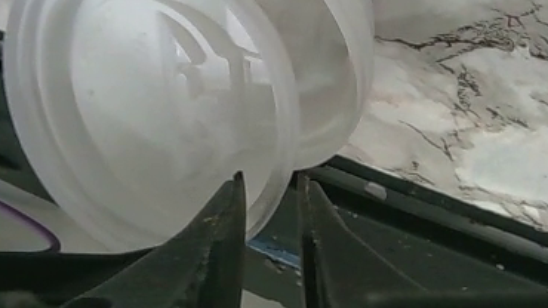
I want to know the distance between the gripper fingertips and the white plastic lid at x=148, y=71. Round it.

5 centimetres

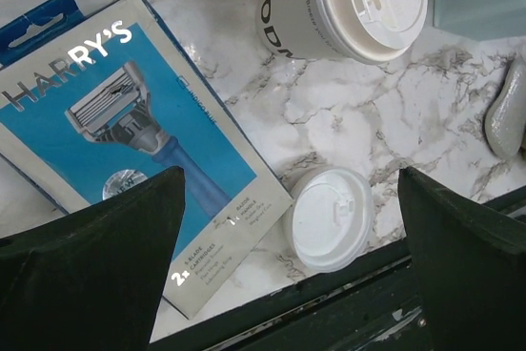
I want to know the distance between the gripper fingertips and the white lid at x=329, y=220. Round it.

20 centimetres

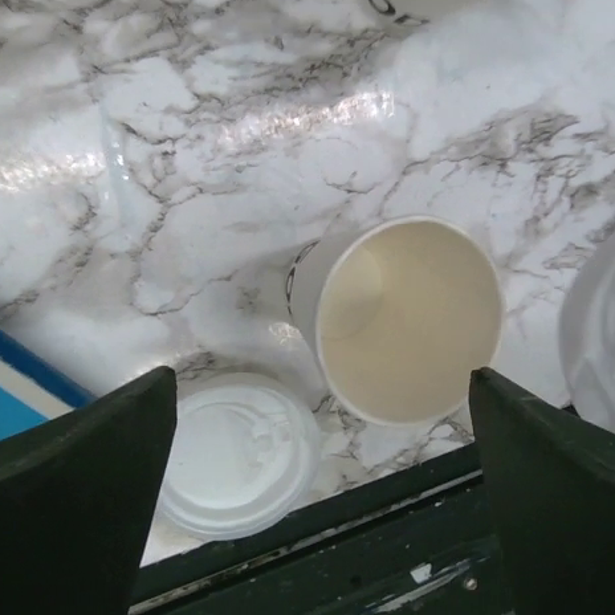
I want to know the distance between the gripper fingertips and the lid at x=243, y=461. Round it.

17 centimetres

